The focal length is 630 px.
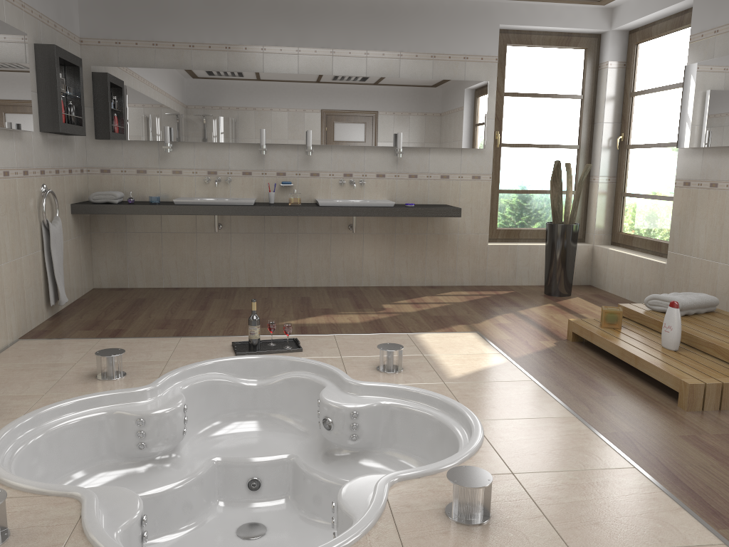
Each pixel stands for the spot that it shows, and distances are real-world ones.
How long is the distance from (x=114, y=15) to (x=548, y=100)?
398 cm

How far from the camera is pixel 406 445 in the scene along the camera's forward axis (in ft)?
10.4

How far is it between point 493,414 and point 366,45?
3826 millimetres

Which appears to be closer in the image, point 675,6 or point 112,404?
point 112,404

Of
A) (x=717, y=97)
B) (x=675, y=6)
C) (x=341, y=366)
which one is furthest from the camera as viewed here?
(x=675, y=6)

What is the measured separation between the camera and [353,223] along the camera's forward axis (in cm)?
559

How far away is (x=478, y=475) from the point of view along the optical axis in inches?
81.6

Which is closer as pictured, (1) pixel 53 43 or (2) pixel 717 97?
(2) pixel 717 97

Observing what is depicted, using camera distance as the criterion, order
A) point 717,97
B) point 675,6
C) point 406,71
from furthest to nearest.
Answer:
point 406,71 → point 675,6 → point 717,97

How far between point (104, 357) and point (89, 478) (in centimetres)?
62

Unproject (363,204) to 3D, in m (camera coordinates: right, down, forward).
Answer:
(-0.01, -0.59, 5.44)

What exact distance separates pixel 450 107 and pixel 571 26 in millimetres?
1370

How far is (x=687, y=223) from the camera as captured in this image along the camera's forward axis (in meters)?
4.78

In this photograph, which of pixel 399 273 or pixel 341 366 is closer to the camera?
pixel 341 366

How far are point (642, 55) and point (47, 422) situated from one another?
18.1 ft

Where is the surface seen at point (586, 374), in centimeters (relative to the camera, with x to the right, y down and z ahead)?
(124, 57, 352)

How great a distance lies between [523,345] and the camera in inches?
160

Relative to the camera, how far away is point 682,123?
4703 mm

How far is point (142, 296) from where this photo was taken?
533 centimetres

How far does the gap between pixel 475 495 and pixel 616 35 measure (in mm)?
5238

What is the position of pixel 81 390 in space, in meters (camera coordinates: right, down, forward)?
(-1.40, 0.58, 3.13)

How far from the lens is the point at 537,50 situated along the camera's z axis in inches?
236

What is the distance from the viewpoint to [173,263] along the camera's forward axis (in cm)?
570
